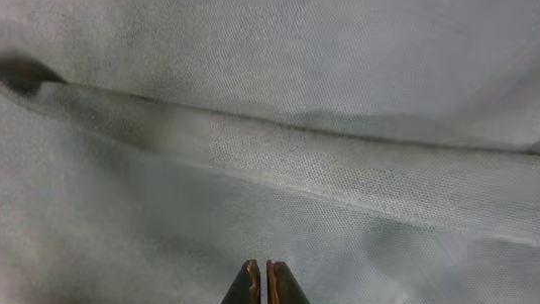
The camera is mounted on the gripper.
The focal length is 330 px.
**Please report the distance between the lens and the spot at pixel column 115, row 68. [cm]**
15.8 centimetres

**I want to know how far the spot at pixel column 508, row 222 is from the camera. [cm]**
12.7 centimetres

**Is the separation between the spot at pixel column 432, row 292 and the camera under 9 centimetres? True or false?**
false

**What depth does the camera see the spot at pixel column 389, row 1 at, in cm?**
12.7 centimetres

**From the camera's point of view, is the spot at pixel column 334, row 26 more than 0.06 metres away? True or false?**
true

